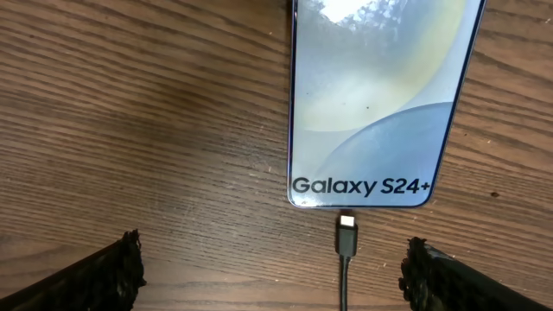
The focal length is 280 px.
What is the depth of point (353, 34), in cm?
11.5
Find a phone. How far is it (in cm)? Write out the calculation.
Pixel: (381, 50)
Opposite edges: (290, 101), (454, 105)
Size in pixels = √((454 − 290)² + (105 − 101)²) = 164 px
Actual size ≈ 7.4 cm
Depth = focal length × actual size ÷ size in pixels = 280 × 7.4 ÷ 164 = 12.6 cm
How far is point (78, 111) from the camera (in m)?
0.135
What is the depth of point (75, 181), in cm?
15.0
